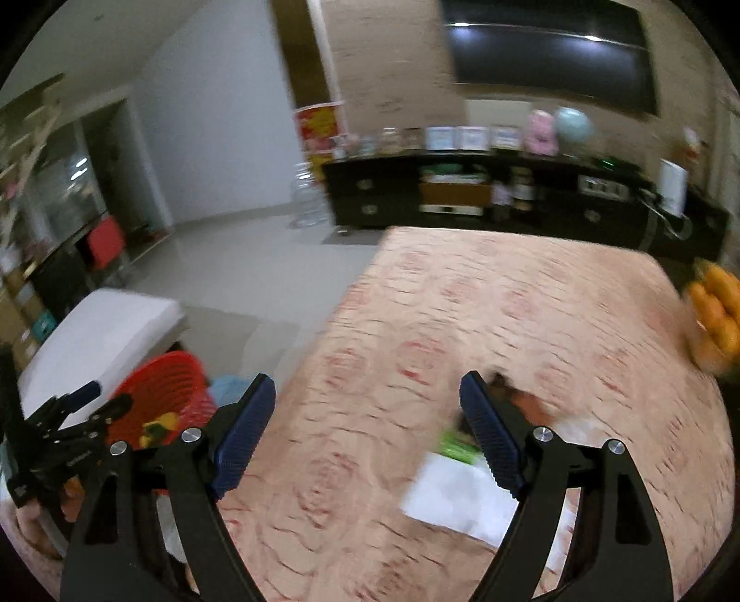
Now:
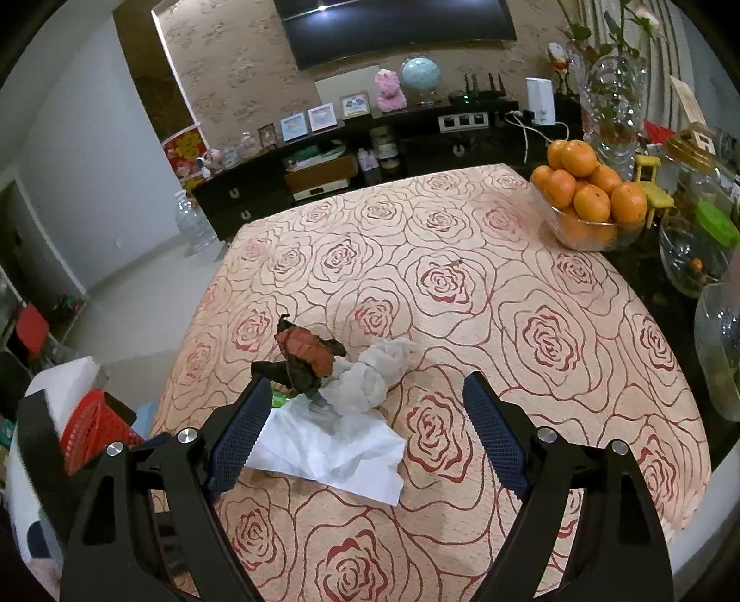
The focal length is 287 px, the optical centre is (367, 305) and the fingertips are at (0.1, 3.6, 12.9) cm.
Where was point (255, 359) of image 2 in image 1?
[427, 395]
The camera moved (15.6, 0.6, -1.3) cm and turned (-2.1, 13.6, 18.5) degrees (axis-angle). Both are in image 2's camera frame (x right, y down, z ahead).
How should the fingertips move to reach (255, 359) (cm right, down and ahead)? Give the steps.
Match in image 1: (427, 395)
Lens distortion: too large to triangulate
Depth: about 32.7 cm
Right of the camera: about -13.8 cm
Down from the camera: about 6.6 cm
Offset = (right, down, depth) - fingertips = (-13.8, 6.6, 32.7) - (0.1, 3.6, 12.9) = (-13.9, 3.0, 19.8) cm
If I closed now, would that point be between the fingertips? no
